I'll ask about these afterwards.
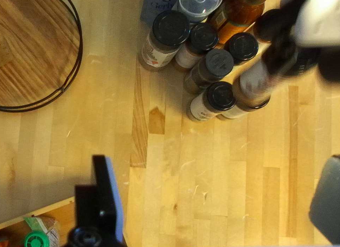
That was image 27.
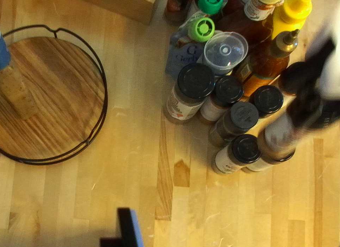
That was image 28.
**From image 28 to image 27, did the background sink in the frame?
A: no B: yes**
A: no

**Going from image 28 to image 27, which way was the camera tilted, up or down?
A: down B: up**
A: down

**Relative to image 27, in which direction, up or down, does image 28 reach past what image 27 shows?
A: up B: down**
A: up

